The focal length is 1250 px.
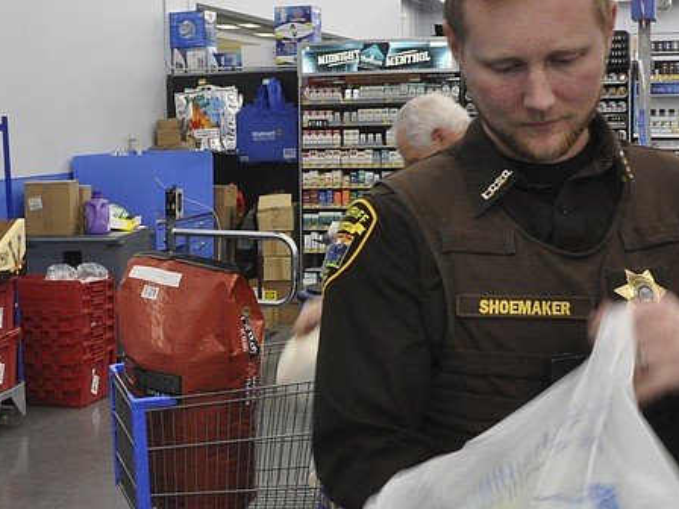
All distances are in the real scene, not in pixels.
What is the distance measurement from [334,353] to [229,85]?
9866mm

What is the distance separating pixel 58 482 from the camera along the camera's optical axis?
5616 millimetres

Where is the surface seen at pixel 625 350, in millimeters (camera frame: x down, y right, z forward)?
(95, 276, 1273)

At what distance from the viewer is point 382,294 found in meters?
1.50

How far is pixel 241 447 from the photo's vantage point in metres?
3.34

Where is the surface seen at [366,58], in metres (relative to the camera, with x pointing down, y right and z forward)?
(-1.70, 0.21, 11.10)

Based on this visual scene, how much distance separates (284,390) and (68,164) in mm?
6143

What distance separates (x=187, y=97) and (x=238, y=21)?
2.28 m

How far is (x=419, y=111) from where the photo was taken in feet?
15.0

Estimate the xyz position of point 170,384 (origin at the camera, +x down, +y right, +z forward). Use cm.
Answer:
(34, -45, 327)

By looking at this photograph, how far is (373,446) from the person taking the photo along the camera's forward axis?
1445 mm

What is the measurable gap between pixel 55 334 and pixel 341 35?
10.7m

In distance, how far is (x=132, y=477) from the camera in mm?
3485

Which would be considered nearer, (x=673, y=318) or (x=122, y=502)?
(x=673, y=318)

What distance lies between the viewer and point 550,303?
149cm

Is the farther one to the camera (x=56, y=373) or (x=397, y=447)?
(x=56, y=373)

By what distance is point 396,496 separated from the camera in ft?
4.41

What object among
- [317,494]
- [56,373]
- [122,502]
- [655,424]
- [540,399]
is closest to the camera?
[540,399]

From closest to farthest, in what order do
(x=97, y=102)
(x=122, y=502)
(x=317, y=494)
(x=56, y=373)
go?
(x=317, y=494) < (x=122, y=502) < (x=56, y=373) < (x=97, y=102)

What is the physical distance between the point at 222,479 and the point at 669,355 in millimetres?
2160

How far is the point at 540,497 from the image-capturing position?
120 cm

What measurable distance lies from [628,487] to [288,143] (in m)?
9.95

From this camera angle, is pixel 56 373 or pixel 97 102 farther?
pixel 97 102
